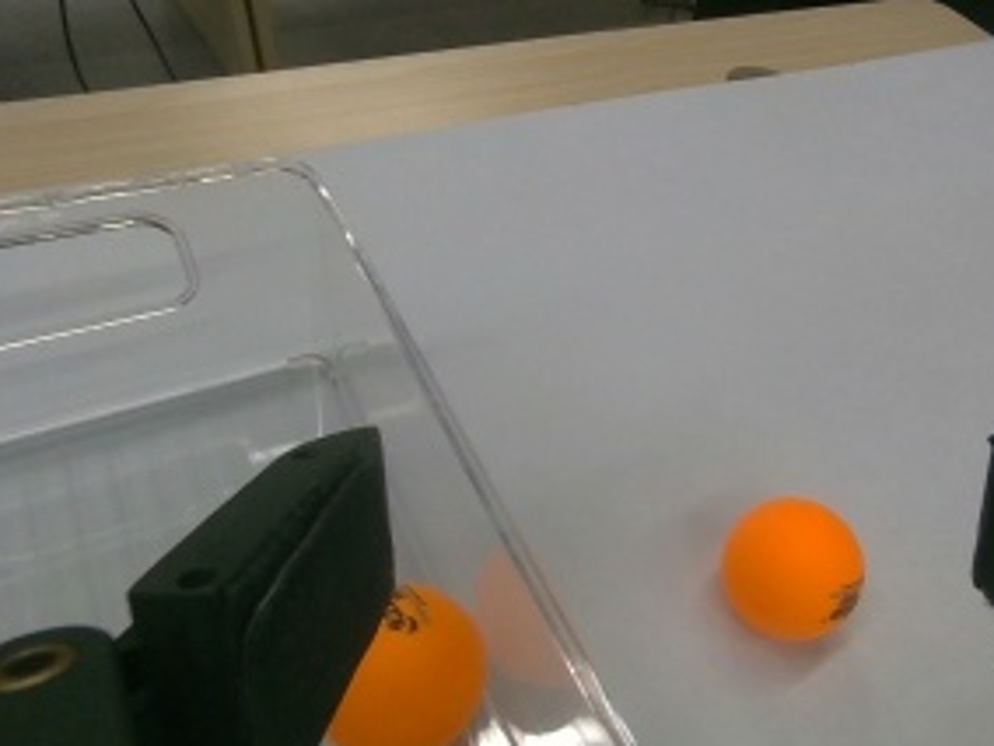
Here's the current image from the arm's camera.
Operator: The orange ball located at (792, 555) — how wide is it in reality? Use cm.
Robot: 3.7
